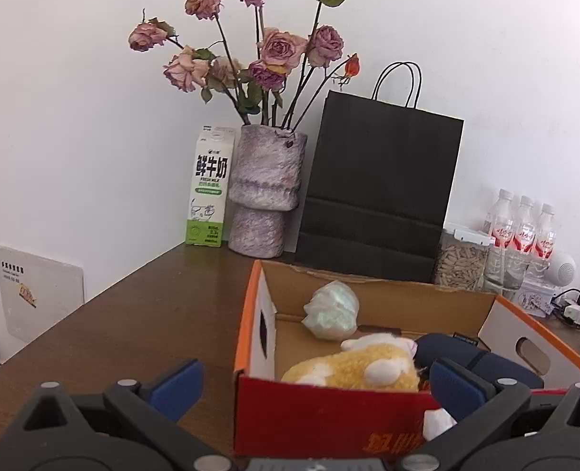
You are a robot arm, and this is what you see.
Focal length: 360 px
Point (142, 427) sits 0.068 metres from the camera.
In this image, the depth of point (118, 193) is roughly 0.795 metres.
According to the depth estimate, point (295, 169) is 0.644 metres from the camera.
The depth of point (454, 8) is 0.619 metres.
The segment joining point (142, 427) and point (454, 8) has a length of 0.880 metres.
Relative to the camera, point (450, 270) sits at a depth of 0.622 metres.
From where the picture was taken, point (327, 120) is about 0.607 metres away.
